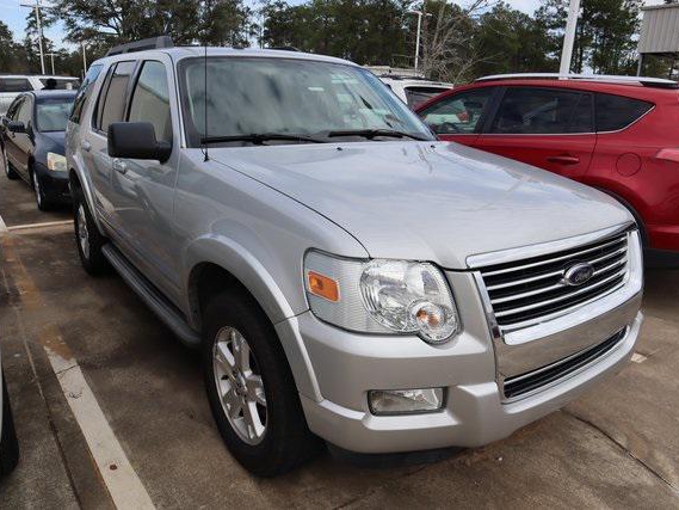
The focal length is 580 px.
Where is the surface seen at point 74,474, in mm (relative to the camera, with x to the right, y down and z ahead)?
(-1143, 947, 2481)

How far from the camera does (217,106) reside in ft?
10.0

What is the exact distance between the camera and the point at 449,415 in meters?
1.96

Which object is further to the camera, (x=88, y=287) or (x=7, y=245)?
(x=7, y=245)

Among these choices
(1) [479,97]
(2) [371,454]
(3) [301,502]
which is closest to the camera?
(2) [371,454]

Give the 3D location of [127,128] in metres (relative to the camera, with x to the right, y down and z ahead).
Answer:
(-1.02, -0.61, 2.76)

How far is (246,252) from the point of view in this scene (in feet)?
7.30

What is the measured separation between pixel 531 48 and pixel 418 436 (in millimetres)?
65959

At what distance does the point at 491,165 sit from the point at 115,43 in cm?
3970

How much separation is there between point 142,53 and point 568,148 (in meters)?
3.35

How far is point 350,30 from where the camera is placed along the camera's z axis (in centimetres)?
5846

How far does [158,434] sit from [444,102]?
15.0 ft

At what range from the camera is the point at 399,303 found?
6.28 ft

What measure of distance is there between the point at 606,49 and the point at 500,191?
5466cm

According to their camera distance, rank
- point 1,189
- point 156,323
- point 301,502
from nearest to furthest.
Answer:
point 301,502
point 156,323
point 1,189

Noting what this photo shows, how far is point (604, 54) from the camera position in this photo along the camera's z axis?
49119 millimetres

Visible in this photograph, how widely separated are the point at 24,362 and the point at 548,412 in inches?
117

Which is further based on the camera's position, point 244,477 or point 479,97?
point 479,97

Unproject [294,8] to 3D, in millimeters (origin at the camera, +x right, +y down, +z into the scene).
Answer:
(-5070, -27449, 64564)

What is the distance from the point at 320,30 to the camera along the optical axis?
60198 mm

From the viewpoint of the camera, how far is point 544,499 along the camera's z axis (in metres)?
2.42

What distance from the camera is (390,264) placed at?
1.92m

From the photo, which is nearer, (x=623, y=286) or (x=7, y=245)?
(x=623, y=286)
